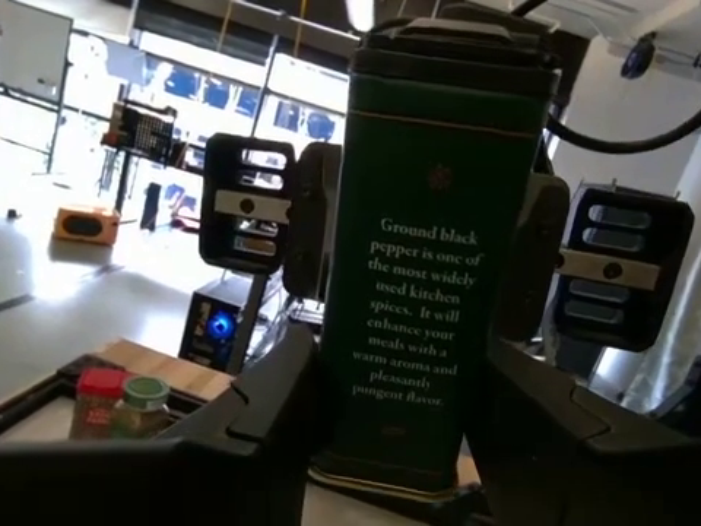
Using depth, how far is the spot at pixel (571, 31) from the spot at pixel (227, 69) in m? Round it. -> About 2.8 meters
Next, the distance between the spot at pixel (247, 103) and the spot at pixel (212, 237). I need it in m. Round it. -> About 3.9 meters
The spot at pixel (227, 69) further away than the spot at pixel (212, 237)? -> Yes
Kindly provide the distance between the spot at pixel (31, 111) and the spot at pixel (292, 47). I need it in m. Round it. -> About 2.0 meters
Tell me how far into the scene the spot at pixel (31, 111) sits, measured from the camera. I need it in m. Round it. -> About 3.5 meters
How far is the spot at pixel (571, 31) from where the picture was taken in m? Round it. -> About 3.8 meters
Which is farther out, the spot at pixel (292, 47) or the spot at pixel (478, 211)? -> The spot at pixel (292, 47)
Does the gap between the lens and the spot at pixel (247, 103) exceed 5.6 meters? -> No
